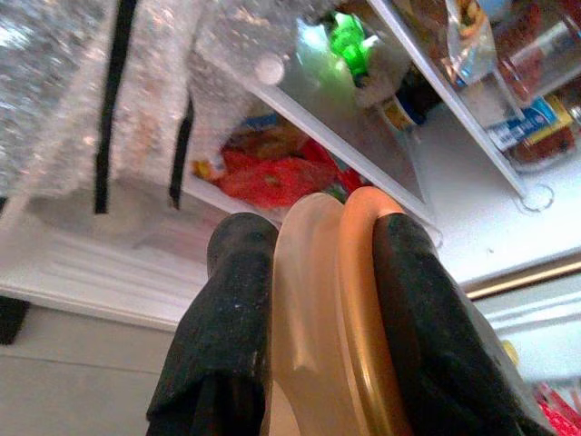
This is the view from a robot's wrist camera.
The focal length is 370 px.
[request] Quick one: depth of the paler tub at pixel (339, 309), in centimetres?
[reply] 7.1
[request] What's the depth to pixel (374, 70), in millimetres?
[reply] 674
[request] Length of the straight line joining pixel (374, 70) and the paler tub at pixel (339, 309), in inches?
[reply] 26.8
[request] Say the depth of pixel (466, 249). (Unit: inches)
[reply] 24.7
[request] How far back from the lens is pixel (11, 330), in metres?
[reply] 0.619
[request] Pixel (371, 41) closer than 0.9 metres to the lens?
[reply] yes
